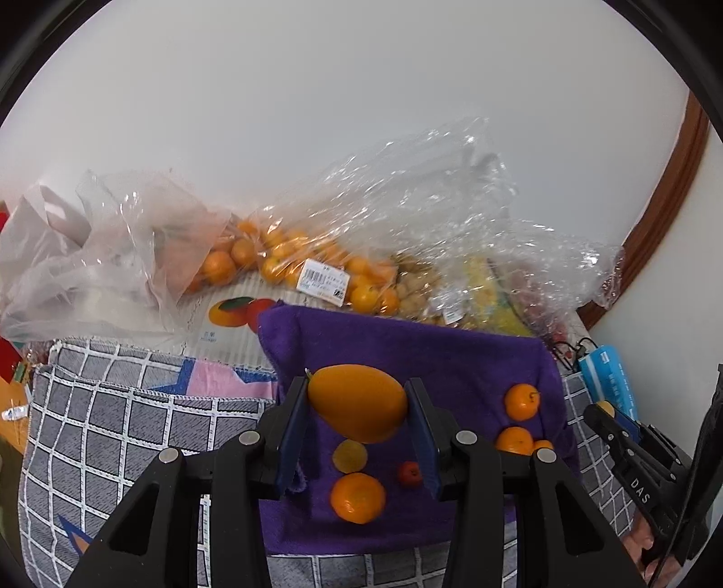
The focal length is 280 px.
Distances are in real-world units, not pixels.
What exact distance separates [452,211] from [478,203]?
38mm

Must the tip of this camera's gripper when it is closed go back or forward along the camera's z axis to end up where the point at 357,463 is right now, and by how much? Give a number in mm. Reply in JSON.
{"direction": "forward", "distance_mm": 60}

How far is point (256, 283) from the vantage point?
31.3 cm

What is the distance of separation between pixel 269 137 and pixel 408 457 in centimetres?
36.3

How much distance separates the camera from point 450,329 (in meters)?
0.291

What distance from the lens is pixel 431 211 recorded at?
30.0 centimetres

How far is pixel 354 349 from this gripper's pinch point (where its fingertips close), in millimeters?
139

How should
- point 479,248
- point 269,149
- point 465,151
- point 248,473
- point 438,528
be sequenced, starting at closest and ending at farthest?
point 248,473, point 438,528, point 465,151, point 269,149, point 479,248

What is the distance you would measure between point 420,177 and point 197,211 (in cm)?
22.4

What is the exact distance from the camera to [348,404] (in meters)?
0.102

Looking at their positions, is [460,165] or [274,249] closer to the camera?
[460,165]

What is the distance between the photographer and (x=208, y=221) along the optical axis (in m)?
0.235

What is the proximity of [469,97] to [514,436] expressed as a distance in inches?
14.77

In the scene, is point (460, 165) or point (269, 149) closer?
point (460, 165)

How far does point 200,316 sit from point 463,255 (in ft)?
1.008

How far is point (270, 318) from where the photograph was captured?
24.3 centimetres

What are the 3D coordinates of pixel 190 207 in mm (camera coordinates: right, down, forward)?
(-151, -97, 206)

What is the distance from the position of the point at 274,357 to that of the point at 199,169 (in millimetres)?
261

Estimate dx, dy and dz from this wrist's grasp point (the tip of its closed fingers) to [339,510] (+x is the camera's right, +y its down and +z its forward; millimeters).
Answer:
(-12, 104, 31)

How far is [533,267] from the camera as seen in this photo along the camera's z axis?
11.61 inches

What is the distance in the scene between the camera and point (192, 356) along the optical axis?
0.231 m

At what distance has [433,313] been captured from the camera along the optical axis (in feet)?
1.026

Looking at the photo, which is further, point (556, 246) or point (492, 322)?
point (492, 322)

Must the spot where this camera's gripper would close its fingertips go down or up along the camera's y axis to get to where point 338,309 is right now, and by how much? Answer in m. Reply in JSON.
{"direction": "up", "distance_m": 0.040}

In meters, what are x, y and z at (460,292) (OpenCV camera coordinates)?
(0.125, -0.026, 0.320)

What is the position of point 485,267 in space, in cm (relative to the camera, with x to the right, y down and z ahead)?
(16.2, -5.9, 32.1)

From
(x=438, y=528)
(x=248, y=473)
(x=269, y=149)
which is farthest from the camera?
(x=269, y=149)
